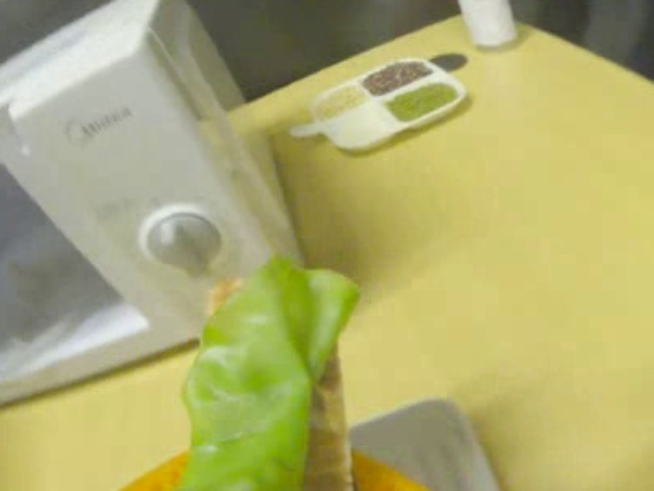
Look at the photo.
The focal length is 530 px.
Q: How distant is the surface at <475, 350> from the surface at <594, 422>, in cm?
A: Roughly 9.8 centimeters in a straight line.
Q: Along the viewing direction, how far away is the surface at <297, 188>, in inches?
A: The depth is 21.0 inches.
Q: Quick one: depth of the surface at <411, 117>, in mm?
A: 544 millimeters.
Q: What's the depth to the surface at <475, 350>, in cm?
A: Roughly 32.3 centimeters.
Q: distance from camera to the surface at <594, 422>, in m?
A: It's 0.255 meters away.
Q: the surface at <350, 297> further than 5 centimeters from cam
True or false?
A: true
